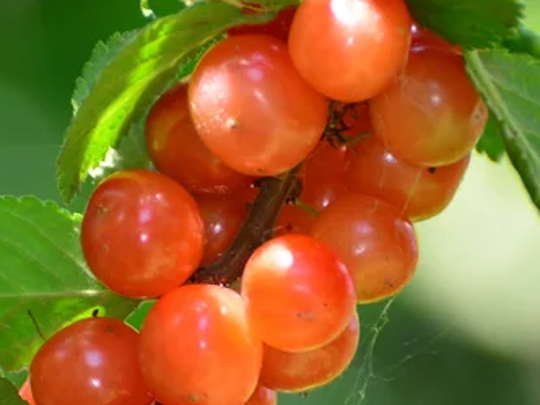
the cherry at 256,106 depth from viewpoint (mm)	180
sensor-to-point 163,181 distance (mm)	190
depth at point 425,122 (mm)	184
